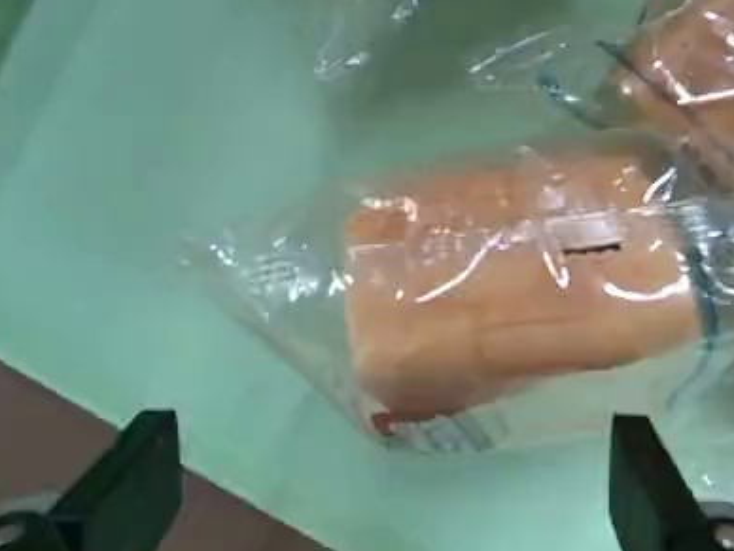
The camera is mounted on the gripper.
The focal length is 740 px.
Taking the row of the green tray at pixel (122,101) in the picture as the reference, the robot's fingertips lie below it.
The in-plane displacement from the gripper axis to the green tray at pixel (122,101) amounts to 8 centimeters to the left and 7 centimeters up.
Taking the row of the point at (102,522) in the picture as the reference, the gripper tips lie above it.
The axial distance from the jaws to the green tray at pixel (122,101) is 6 centimeters.
